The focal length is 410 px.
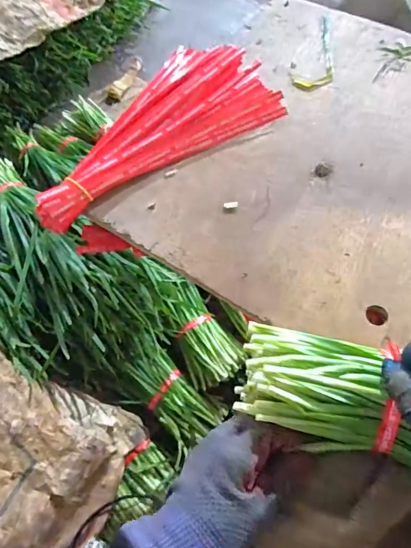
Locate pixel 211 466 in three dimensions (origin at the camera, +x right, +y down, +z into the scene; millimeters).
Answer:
(4, 140, 297)

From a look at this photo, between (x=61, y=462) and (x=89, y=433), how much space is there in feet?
0.184

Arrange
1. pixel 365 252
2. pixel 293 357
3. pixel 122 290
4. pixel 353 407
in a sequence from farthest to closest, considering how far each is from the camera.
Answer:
pixel 122 290, pixel 365 252, pixel 293 357, pixel 353 407

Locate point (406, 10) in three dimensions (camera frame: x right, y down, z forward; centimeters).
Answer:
(58.7, -77.0, 118.8)

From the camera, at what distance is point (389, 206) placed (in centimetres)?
46.5

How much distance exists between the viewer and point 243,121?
0.521 m

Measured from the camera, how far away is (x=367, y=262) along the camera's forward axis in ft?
1.443

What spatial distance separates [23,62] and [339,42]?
2.299ft

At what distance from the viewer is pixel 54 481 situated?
1.824 ft

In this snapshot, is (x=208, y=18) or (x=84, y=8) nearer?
(x=84, y=8)

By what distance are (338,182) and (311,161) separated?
43mm

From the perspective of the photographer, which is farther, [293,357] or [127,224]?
[127,224]

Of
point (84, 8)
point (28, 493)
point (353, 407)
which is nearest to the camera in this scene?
point (353, 407)

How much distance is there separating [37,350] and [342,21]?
2.272 feet

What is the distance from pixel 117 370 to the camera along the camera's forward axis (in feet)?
2.276

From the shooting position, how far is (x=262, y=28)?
620 millimetres

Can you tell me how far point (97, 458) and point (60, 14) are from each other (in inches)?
37.82

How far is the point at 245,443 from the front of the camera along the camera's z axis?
0.302 meters

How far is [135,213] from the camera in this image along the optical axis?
476 mm

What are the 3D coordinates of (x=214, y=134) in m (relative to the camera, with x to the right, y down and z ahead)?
(0.011, -0.176, 0.514)

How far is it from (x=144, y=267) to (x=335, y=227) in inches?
13.19

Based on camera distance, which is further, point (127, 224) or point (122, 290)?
point (122, 290)

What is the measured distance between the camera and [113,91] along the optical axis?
1.105 metres
